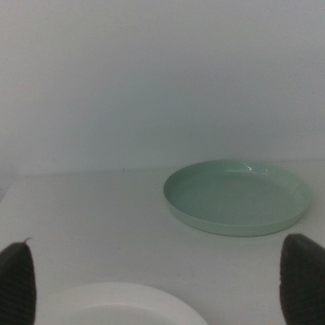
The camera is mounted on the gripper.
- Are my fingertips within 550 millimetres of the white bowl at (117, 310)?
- Yes.
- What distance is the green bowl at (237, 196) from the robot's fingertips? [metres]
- Roughly 0.447 metres.
